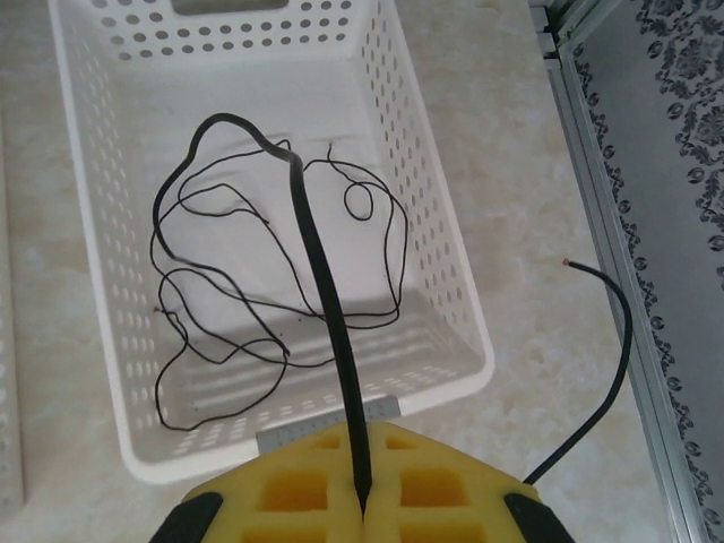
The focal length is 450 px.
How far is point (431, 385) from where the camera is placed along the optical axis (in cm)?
26.1

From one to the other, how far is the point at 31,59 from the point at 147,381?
0.261 metres

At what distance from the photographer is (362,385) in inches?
12.32

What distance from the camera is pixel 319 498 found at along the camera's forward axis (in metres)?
0.071

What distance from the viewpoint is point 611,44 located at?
433mm

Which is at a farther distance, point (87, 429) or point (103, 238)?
point (87, 429)

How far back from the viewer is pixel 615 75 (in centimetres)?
43.2

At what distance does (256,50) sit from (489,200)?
0.223 meters

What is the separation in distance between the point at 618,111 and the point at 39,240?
1.689 feet

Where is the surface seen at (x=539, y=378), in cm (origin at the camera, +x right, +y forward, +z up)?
(14.2, 35.7, -8.2)

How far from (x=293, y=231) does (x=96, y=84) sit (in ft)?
0.523

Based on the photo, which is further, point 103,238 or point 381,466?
point 103,238

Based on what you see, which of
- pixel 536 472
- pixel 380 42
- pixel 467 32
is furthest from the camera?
pixel 467 32

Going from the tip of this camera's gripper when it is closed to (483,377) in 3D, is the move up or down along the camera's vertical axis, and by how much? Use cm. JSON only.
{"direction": "down", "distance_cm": 2.4}

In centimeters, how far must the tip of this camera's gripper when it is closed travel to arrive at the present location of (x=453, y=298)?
20.8

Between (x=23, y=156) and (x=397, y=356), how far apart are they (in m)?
0.306

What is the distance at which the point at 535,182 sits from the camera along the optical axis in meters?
0.391

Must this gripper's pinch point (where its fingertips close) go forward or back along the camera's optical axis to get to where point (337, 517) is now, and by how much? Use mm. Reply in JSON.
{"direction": "back", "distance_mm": 35}

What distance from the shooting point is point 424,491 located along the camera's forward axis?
7.1cm

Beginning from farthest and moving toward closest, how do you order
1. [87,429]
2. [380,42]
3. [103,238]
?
[380,42], [87,429], [103,238]

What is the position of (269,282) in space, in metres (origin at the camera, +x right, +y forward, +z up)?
(-0.068, 0.328, -0.004)

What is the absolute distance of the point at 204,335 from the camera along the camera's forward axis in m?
0.312

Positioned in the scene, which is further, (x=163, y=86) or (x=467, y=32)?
(x=467, y=32)

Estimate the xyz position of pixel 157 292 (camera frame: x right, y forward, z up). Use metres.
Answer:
(-0.143, 0.310, -0.011)

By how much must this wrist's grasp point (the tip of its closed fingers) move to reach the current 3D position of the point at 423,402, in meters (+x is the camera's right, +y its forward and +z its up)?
(0.034, 0.159, -0.036)

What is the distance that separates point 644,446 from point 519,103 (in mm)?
314

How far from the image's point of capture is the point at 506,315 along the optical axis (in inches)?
14.26
